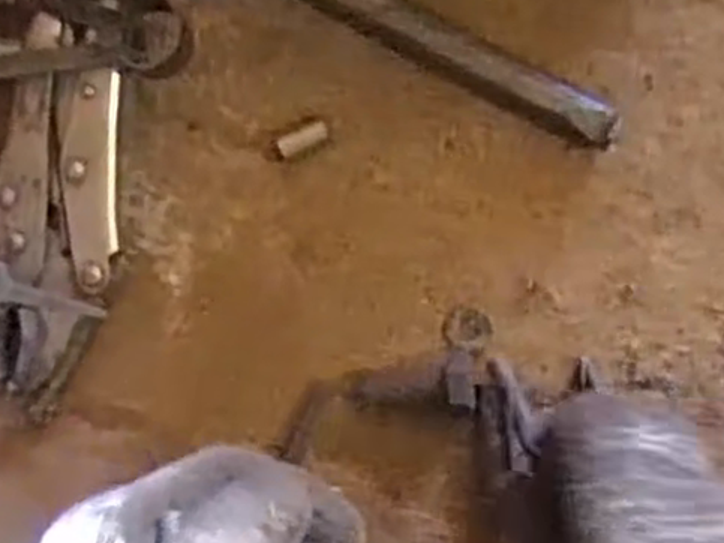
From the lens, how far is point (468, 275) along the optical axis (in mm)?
400

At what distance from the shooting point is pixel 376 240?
0.404 metres

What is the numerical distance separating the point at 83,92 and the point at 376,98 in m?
0.110

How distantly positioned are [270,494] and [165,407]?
0.113 meters

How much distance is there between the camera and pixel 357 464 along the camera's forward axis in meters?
0.415

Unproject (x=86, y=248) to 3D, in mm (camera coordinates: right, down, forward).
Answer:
(-103, -9, 389)

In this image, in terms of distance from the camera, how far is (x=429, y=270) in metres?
0.403

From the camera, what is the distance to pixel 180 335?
41.3 centimetres

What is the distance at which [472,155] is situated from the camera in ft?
1.296

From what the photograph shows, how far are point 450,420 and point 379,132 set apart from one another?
0.384 feet

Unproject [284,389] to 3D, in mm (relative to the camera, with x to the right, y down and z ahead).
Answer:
(-31, 47, 410)

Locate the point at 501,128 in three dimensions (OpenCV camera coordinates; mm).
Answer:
(54, -55, 391)

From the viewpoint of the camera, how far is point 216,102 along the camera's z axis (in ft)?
1.318

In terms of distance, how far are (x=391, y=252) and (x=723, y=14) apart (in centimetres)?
15.5

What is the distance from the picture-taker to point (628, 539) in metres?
0.295

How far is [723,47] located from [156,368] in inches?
9.99

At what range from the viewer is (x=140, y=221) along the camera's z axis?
1.343ft

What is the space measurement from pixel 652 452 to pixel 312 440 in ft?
0.477
